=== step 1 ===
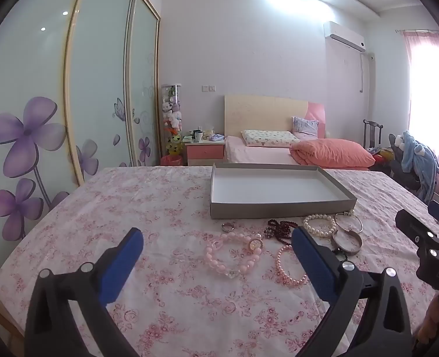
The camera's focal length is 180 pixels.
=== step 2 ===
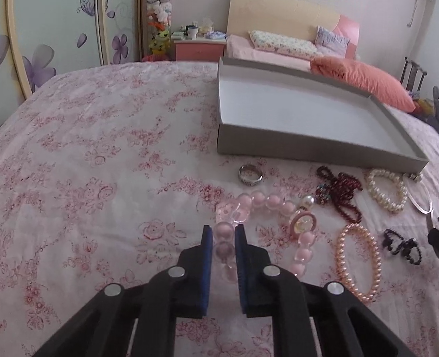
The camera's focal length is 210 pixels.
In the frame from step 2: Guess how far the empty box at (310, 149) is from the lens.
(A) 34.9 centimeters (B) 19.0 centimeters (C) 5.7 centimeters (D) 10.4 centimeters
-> (B) 19.0 centimeters
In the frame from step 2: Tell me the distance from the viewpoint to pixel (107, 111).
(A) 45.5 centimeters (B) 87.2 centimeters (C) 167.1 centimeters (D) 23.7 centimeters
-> (D) 23.7 centimeters
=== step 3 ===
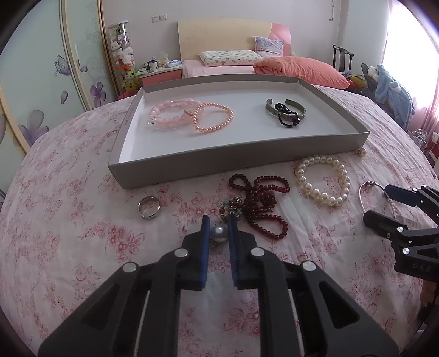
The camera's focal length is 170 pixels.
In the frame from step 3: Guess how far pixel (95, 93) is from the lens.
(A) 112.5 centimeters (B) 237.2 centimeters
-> (A) 112.5 centimeters
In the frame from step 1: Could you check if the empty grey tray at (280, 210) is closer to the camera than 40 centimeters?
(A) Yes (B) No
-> (A) Yes
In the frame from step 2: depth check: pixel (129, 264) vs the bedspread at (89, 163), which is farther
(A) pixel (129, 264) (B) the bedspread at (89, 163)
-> (B) the bedspread at (89, 163)
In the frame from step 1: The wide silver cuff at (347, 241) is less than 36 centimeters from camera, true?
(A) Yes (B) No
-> (A) Yes
